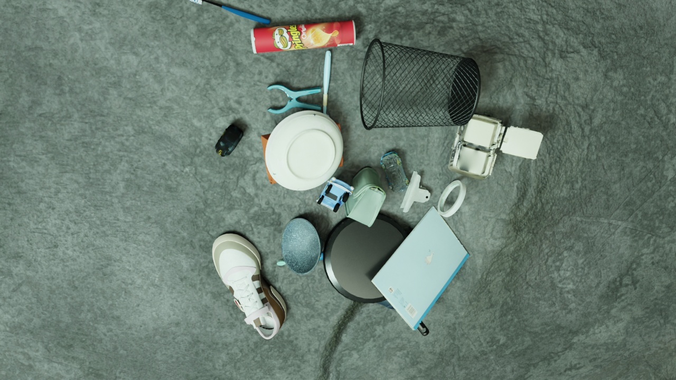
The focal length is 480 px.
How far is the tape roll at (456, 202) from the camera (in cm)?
115.7
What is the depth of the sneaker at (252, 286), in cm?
119.4
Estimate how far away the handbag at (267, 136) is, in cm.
109.1
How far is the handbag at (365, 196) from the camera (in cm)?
112.4
